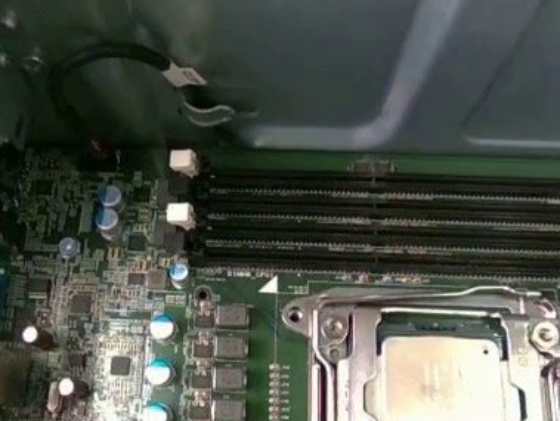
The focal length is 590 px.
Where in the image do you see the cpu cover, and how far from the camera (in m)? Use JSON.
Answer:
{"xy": [429, 309], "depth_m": 0.198}

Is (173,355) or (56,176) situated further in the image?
(56,176)

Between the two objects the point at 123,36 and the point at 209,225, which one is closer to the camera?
the point at 123,36

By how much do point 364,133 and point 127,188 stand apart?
9.0cm

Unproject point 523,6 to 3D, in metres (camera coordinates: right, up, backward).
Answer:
(0.061, 0.051, -0.156)

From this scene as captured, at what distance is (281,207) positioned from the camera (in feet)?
0.698

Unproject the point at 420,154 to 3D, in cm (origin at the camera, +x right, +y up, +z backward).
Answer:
(5.2, 2.1, -22.6)

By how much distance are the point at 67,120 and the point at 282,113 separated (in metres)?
0.074

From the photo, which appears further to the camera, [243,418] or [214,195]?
[214,195]

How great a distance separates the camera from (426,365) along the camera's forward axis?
0.189m

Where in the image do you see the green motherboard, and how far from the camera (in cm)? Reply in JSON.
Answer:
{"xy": [117, 381], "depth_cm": 19.0}

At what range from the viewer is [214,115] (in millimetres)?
205

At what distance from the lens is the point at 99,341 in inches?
7.66

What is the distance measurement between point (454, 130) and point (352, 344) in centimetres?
8.4

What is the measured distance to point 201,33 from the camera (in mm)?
170

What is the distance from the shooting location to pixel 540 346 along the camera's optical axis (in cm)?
19.5

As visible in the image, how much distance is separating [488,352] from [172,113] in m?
0.133

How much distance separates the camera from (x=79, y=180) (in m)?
0.217

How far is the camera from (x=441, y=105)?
0.199m
